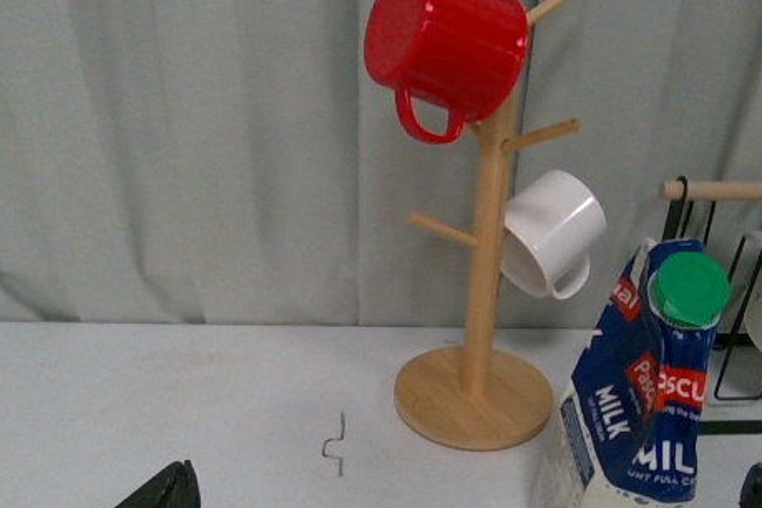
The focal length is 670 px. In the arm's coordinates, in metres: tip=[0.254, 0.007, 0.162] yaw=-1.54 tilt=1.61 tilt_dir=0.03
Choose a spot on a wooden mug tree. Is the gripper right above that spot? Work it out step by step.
Wooden mug tree: pixel (483, 253)
Where the gripper would land: below the picture
Error right in the picture ~ 0.057 m
Error up in the picture ~ 0.344 m
Picture right, in the arm's axes = (cos(yaw), sin(yaw)) = (cos(-1.54), sin(-1.54)) = (0.031, -1.000)
Picture up, in the arm's axes = (-sin(yaw), cos(yaw)) = (1.000, 0.031)
Move = error right * picture right + error up * picture up = 0.057 * (0.031, -1.000) + 0.344 * (1.000, 0.031) = (0.346, -0.046) m
New position = tip + move = (0.254, 0.007) + (0.346, -0.046) = (0.600, -0.039) m
Length of the move = sqrt(0.346**2 + (-0.046)**2) = 0.349 m
Lined up (within 0.02 m)? 0.349 >= 0.02, so no
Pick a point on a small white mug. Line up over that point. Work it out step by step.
Small white mug: pixel (551, 231)
Where the gripper would land: below the picture
Error right in the picture ~ 0.103 m
Error up in the picture ~ 0.354 m
Picture right, in the arm's axes = (cos(yaw), sin(yaw)) = (cos(-1.54), sin(-1.54)) = (0.031, -1.000)
Picture up, in the arm's axes = (-sin(yaw), cos(yaw)) = (1.000, 0.031)
Move = error right * picture right + error up * picture up = 0.103 * (0.031, -1.000) + 0.354 * (1.000, 0.031) = (0.357, -0.092) m
New position = tip + move = (0.254, 0.007) + (0.357, -0.092) = (0.611, -0.085) m
Length of the move = sqrt(0.357**2 + (-0.092)**2) = 0.369 m
Lined up before the move (within 0.02 m)? 0.369 >= 0.02, so no
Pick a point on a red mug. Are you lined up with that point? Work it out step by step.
Red mug: pixel (444, 32)
Where the gripper would land: below the picture
Error right in the picture ~ 0.016 m
Error up in the picture ~ 0.291 m
Picture right, in the arm's axes = (cos(yaw), sin(yaw)) = (cos(-1.54), sin(-1.54)) = (0.031, -1.000)
Picture up, in the arm's axes = (-sin(yaw), cos(yaw)) = (1.000, 0.031)
Move = error right * picture right + error up * picture up = 0.016 * (0.031, -1.000) + 0.291 * (1.000, 0.031) = (0.291, -0.007) m
New position = tip + move = (0.254, 0.007) + (0.291, -0.007) = (0.545, 0.000) m
Length of the move = sqrt(0.291**2 + (-0.007)**2) = 0.291 m
Lined up (within 0.02 m)? 0.291 >= 0.02, so no
